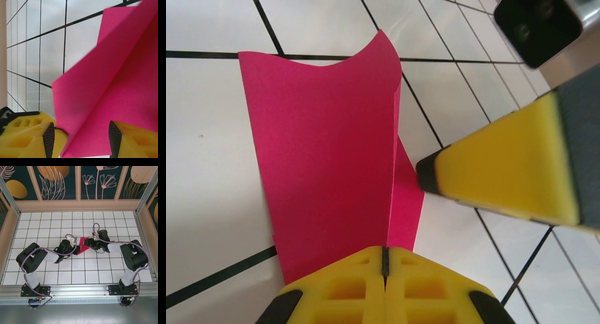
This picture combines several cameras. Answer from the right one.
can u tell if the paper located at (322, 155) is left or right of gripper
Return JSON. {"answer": "left"}
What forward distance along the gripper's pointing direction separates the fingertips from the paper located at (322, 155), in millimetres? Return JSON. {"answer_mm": 61}
